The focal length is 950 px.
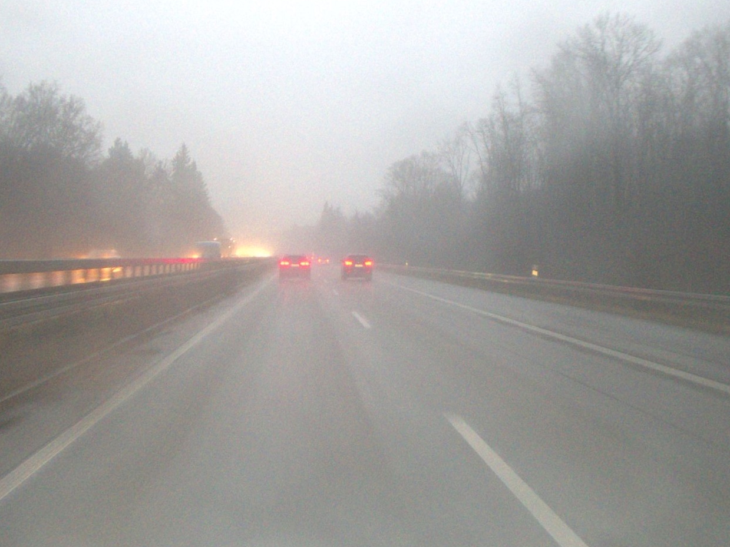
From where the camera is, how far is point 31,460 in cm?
696

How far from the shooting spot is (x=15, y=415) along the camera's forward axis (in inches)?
365

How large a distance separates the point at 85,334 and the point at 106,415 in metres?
6.33

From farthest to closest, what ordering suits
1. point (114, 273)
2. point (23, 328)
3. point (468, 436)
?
point (114, 273)
point (23, 328)
point (468, 436)

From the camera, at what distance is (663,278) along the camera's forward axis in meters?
40.5

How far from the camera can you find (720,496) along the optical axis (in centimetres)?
625

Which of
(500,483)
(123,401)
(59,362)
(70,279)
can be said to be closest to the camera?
(500,483)

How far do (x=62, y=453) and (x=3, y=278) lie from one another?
6.22 meters

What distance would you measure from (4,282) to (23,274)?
1.09 meters

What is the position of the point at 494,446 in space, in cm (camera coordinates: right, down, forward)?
(106, 135, 787)

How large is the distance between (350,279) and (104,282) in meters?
40.7

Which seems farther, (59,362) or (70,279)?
(70,279)

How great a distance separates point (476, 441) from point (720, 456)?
1.91 metres

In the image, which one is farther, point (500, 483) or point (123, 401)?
point (123, 401)

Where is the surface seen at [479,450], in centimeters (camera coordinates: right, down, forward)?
(94, 138, 787)

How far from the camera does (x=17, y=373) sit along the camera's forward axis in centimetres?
1006

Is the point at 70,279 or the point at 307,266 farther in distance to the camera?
the point at 307,266

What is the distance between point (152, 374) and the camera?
470 inches

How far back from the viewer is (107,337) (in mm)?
14621

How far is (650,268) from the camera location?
40.9 m

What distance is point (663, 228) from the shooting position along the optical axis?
41052mm

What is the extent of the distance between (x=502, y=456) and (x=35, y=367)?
5.99 metres

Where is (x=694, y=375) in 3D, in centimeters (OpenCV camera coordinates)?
(451, 133, 1326)
